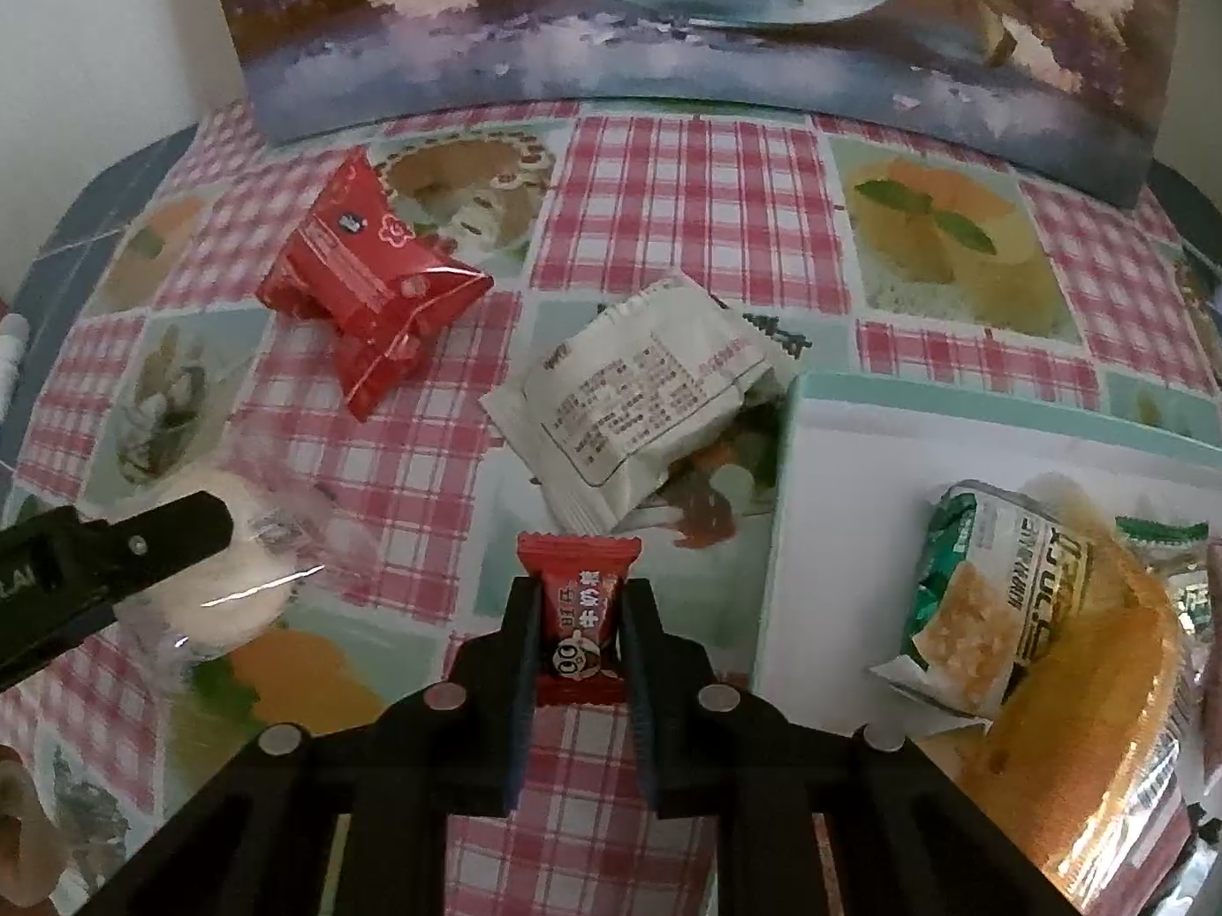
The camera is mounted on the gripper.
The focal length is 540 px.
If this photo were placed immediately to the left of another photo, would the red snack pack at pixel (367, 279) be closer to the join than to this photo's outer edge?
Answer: No.
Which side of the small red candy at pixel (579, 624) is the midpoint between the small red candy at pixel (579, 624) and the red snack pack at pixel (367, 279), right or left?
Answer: Left.
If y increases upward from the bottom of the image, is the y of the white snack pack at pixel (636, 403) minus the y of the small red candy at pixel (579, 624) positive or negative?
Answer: Positive.
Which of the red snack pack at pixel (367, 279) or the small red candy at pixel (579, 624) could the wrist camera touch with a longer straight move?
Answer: The red snack pack.
